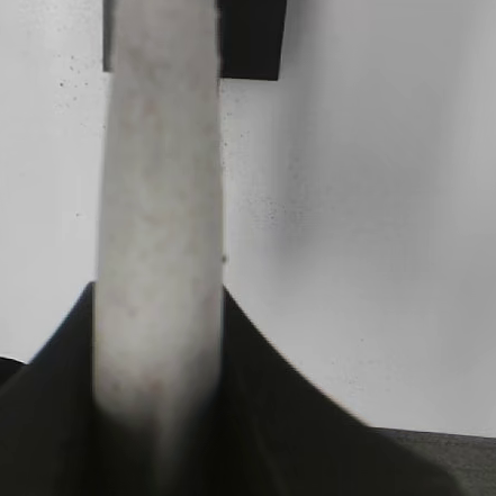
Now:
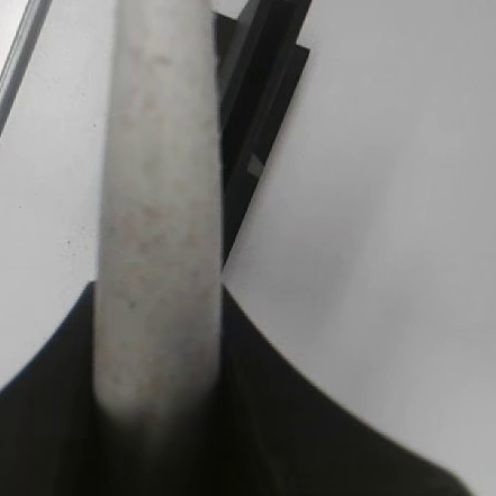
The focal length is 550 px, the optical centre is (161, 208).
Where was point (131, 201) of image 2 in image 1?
moved
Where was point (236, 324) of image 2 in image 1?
on the gripper
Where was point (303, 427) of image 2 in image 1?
on the gripper
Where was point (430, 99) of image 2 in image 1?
out of view
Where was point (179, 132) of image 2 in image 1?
moved
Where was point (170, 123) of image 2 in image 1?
moved
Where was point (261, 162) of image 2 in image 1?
out of view
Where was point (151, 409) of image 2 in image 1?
moved
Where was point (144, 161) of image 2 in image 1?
moved
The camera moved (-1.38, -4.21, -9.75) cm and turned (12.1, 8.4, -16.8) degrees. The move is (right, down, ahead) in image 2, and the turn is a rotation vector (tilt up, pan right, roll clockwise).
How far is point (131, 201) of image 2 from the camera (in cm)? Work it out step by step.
Same point in image 1: it moved, so can't triangulate
Depth by eye ≈ 8.4 cm
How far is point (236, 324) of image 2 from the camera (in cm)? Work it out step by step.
Same point in image 1: it moves with the camera, so can't triangulate
Depth by eye ≈ 9.9 cm
